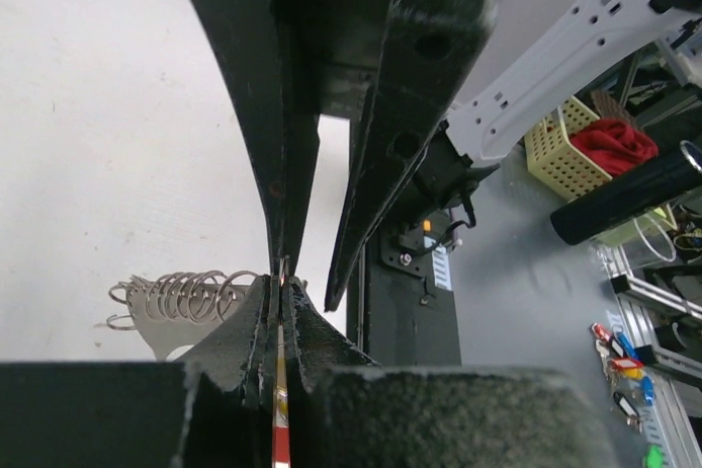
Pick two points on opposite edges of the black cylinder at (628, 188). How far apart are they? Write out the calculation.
True span ≈ 6.7 cm
Endpoints: (622, 175), (641, 214)
Apparent span = sqrt((641 - 622)^2 + (214 - 175)^2) = 43 px
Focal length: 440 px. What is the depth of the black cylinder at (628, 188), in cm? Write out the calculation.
Distance from the camera = focal length * true span / apparent span = 440 * 6.7 / 43 = 68.6 cm
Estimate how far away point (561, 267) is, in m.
0.726
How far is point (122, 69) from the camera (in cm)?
50.3
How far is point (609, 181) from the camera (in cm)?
71.9
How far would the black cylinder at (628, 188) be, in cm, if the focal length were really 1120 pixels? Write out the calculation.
Distance from the camera = focal length * true span / apparent span = 1120 * 6.7 / 43 = 174.5 cm
